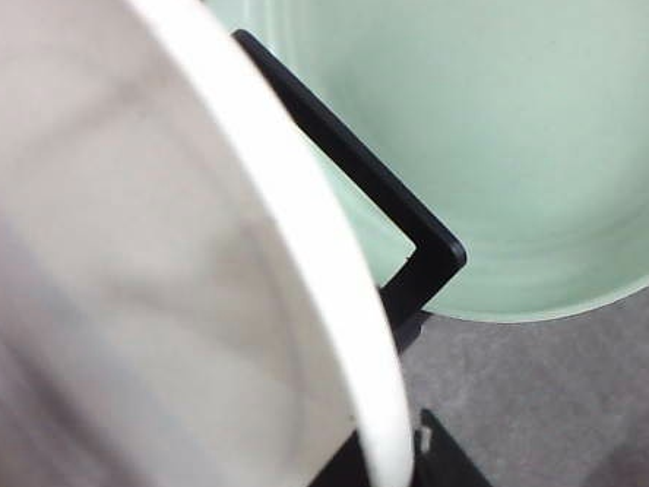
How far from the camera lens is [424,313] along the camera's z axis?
0.908 feet

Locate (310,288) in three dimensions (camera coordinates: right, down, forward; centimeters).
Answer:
(-0.2, 0.6, 8.3)

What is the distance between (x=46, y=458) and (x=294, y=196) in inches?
5.58

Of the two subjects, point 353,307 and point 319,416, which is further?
point 319,416

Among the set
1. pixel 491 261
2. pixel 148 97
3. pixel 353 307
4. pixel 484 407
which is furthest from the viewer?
pixel 484 407

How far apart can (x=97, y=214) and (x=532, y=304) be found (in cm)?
15.2

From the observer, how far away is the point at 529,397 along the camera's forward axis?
0.902 ft

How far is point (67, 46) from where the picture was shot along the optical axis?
13.4 centimetres

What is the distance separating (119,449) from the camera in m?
0.169

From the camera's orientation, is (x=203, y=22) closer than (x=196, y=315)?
Yes

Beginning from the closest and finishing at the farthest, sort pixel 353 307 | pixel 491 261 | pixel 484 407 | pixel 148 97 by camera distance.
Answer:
pixel 353 307 → pixel 148 97 → pixel 491 261 → pixel 484 407

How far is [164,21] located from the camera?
0.085 meters

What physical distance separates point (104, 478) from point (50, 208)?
2.81 inches

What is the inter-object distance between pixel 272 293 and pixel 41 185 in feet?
0.197

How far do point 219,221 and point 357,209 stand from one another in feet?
0.439

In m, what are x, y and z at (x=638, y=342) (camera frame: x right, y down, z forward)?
(0.143, 0.045, 0.290)

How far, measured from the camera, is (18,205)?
0.522 ft

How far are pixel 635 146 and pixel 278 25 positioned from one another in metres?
0.140

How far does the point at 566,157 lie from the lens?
225mm

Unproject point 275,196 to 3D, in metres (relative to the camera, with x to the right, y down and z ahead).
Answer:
(-0.006, -0.006, 0.082)

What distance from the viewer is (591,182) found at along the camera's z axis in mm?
221

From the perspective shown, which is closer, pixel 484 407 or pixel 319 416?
pixel 319 416

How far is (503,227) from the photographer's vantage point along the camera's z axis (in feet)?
0.797
